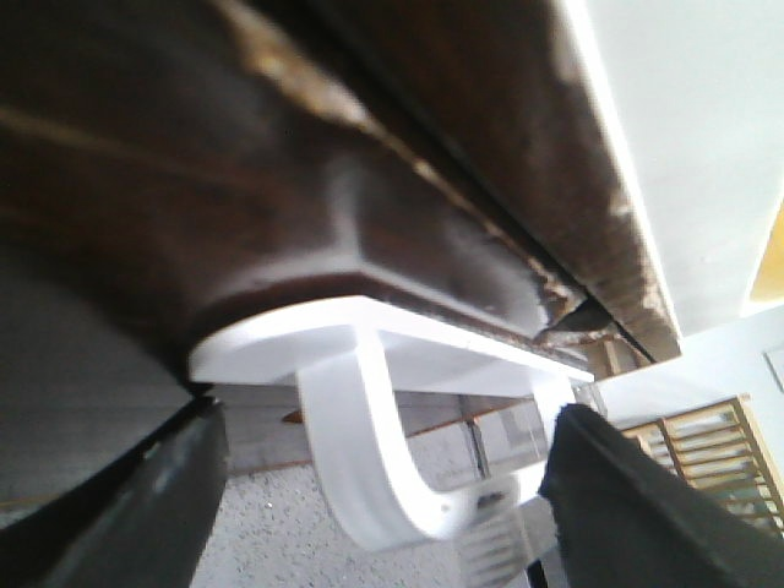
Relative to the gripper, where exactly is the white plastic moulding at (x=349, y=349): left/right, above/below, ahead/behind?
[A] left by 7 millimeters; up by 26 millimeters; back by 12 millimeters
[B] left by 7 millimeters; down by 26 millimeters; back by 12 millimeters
A
